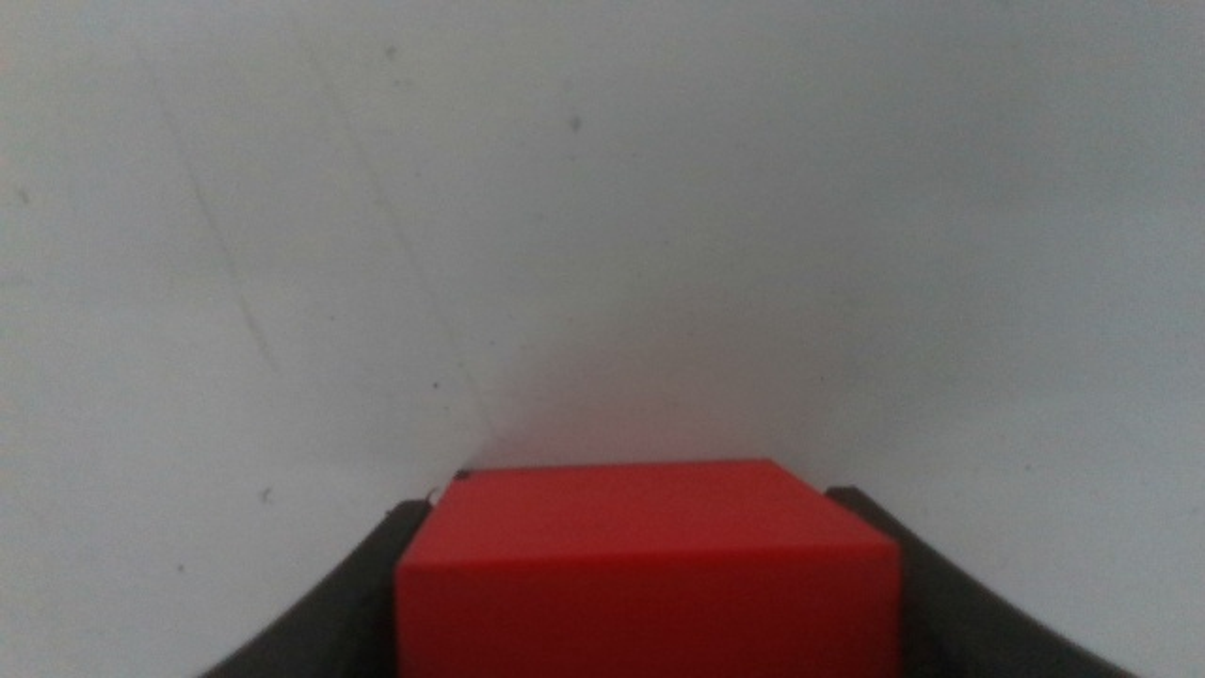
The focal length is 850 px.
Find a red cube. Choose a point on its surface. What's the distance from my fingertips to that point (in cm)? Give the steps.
Where the fingertips would meet: at (638, 548), depth ≈ 11.9 cm
Red cube: at (633, 571), depth ≈ 8.8 cm
Ahead = object depth − fingertip depth = 8.8 − 11.9 = -3.1 cm
Right of the fingertips ≈ -0.1 cm
Down from the fingertips ≈ -0.5 cm
Total distance = √(ahead² + right² + down²) = √((-3.1)² + (-0.1)² + (-0.5)²) = 3.1 cm
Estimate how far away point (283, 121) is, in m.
0.128
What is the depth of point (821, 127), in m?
0.133
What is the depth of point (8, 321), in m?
0.125
